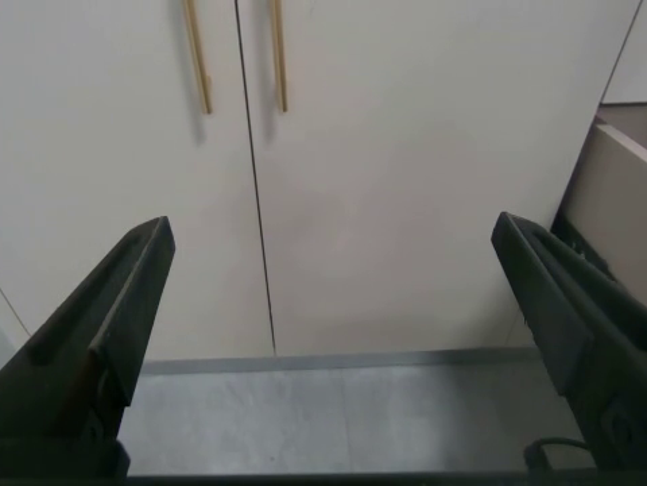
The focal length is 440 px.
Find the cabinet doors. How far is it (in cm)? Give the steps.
Location: (414, 176)
Edges: (258, 177), (569, 177)
Apparent span = 569 - 258 = 311 px
Physical span ~ 39.8 cm
Distance = focal length * physical span / apparent span = 440 * 39.8 / 311 = 56.3 cm
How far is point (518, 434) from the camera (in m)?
0.741
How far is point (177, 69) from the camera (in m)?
0.444
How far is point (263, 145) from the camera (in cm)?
50.3
